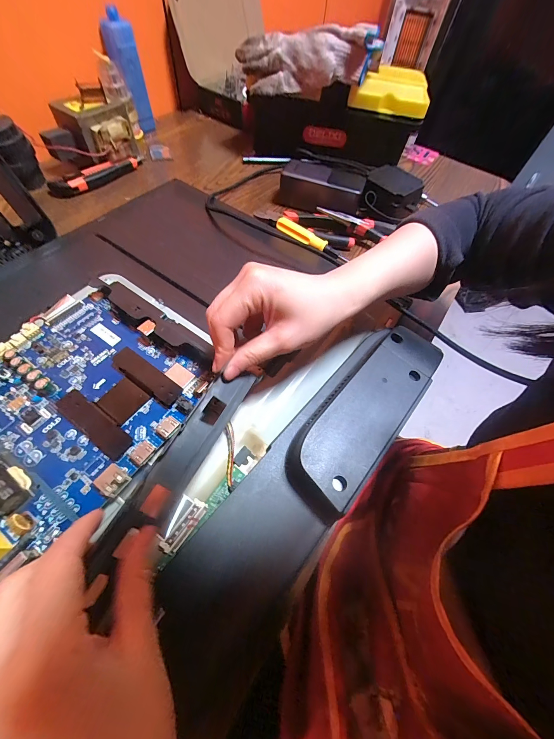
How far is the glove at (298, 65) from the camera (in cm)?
43.2
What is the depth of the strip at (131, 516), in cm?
18.7
